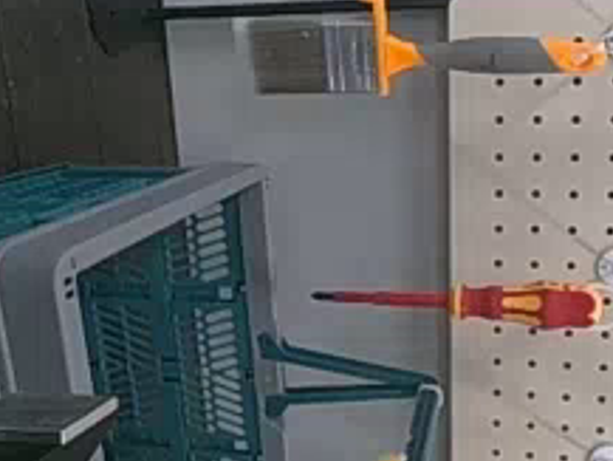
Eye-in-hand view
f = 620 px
**How far is point (475, 21) from me, looking through this camera?
A) 829 mm B) 446 mm**
B

**From this vantage point, how far off is point (337, 156)?
A) 545 mm B) 304 mm**
A

**So how far away from us is point (238, 148) in this picture?
A) 574 mm B) 132 mm C) 275 mm**
A

**depth of point (450, 52)
A) 373 mm B) 597 mm**
A

**How far apart are point (238, 148) and point (450, 52) in real space, point to point?
A) 253 mm B) 556 mm**
A

